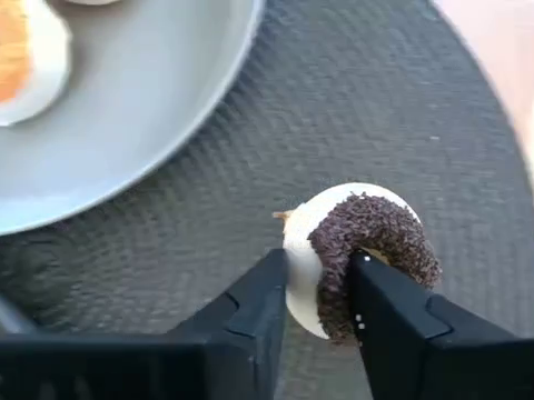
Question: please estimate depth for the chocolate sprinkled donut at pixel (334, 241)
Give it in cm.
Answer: The camera is separated from the chocolate sprinkled donut at pixel (334, 241) by 9.7 centimeters.

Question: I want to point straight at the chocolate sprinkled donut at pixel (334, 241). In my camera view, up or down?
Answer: For pointing at the chocolate sprinkled donut at pixel (334, 241), the required shift in the wrist image is up.

